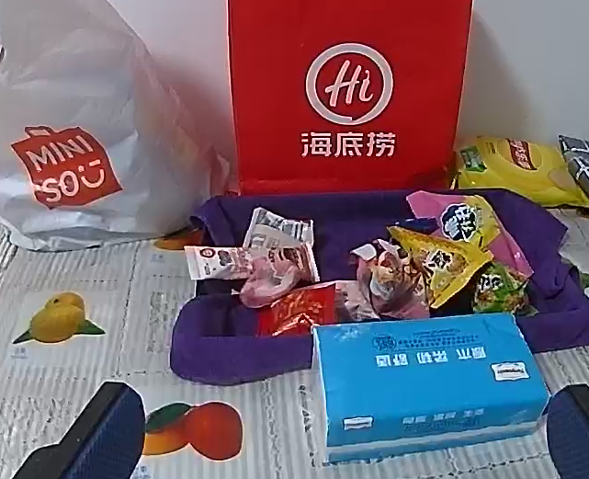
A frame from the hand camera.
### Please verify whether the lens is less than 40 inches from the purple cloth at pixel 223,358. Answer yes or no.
Yes

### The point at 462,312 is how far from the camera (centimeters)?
Depth: 48.2 centimeters.

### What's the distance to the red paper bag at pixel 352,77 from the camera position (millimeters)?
It's 521 millimeters away.

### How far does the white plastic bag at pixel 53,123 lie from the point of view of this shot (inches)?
Maybe 18.2 inches.

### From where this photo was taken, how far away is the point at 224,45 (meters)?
Its depth is about 0.615 meters.

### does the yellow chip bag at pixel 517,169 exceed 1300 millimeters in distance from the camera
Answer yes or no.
No

